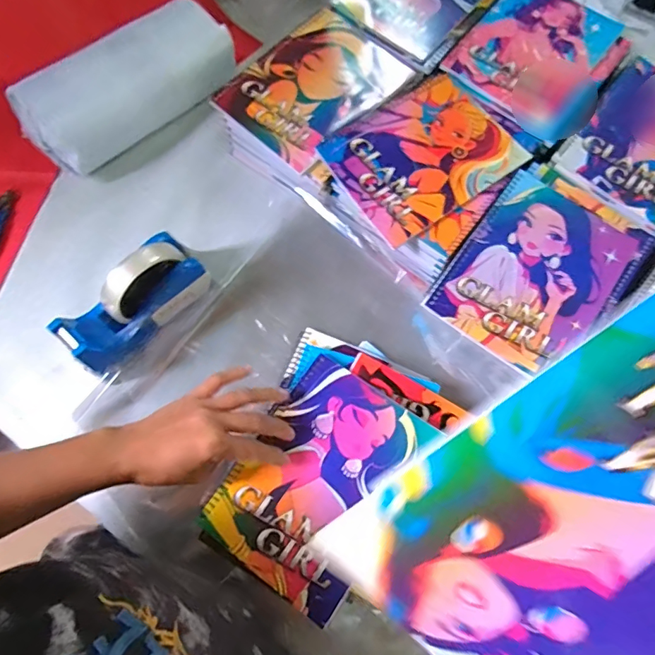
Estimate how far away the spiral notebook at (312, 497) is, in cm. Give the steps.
Edge pixels: (382, 393), (258, 576)
Physical size ≈ 20.7 cm
Apparent size = √((382 - 258)² + (576 - 393)²) = 221 px
Focal length ≈ 470 px
Distance = focal length × physical size / apparent size = 470 × 20.7 / 221 = 44.0 cm
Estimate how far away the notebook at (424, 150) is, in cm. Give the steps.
Edge pixels: (353, 201), (485, 110)
Physical size ≈ 17.8 cm
Apparent size = √((485 - 353)² + (201 - 110)²) = 160 px
Distance = focal length × physical size / apparent size = 470 × 17.8 / 160 = 52.3 cm
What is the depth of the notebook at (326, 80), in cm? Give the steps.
Edge pixels: (257, 139), (373, 41)
Physical size ≈ 17.8 cm
Apparent size = √((373 - 257)² + (139 - 41)²) = 152 px
Distance = focal length × physical size / apparent size = 470 × 17.8 / 152 = 55.0 cm
